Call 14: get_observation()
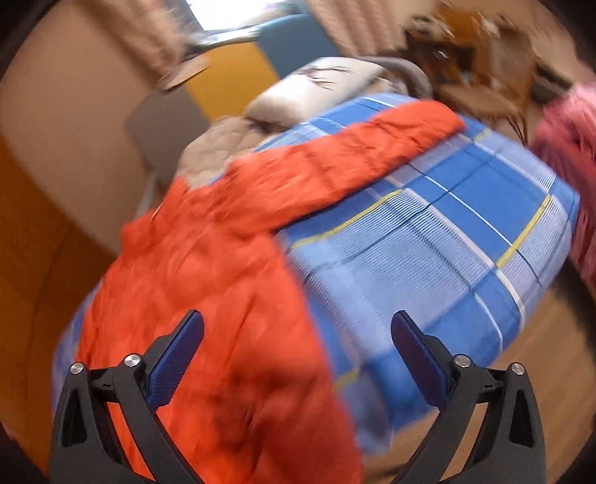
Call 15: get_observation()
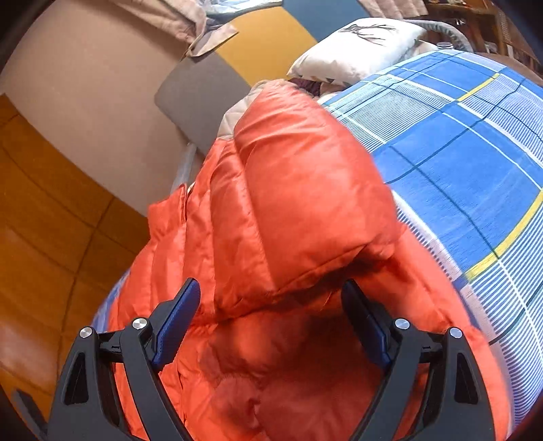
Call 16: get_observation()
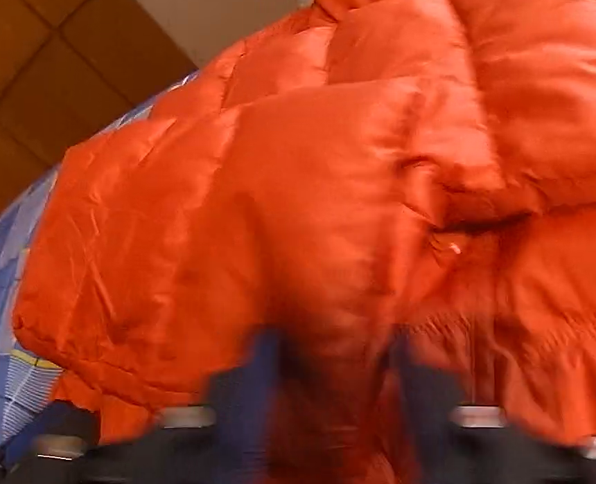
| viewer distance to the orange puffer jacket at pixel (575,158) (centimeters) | 10.9 |
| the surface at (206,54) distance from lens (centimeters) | 157.0 |
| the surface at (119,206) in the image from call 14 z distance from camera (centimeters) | 122.3 |
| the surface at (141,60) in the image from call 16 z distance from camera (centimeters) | 137.1 |
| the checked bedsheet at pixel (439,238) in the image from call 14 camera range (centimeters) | 20.3 |
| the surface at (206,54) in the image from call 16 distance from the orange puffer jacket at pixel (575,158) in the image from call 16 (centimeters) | 169.2 |
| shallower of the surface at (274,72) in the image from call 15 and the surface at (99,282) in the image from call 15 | surface at (274,72) in the image from call 15 |
